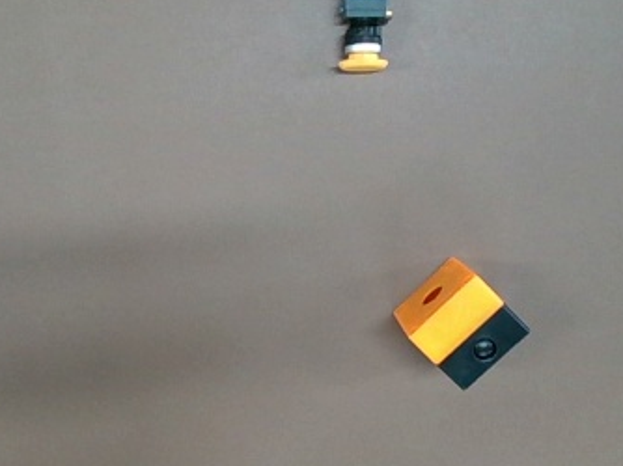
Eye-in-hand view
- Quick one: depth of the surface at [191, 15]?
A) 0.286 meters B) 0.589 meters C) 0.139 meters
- B)
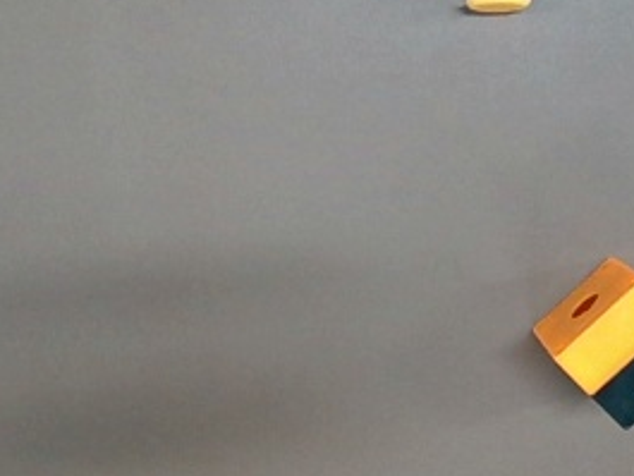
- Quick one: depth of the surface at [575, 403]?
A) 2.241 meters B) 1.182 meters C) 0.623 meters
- C)
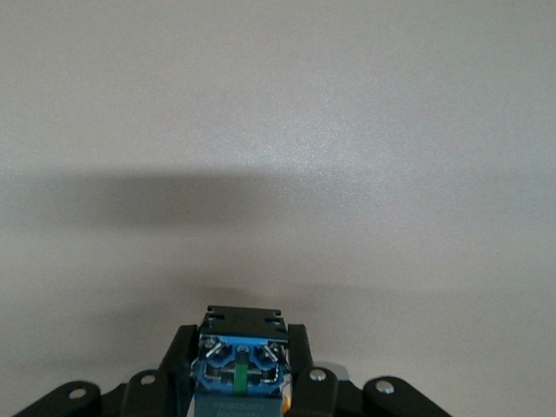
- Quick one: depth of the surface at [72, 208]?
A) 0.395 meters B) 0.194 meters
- B)
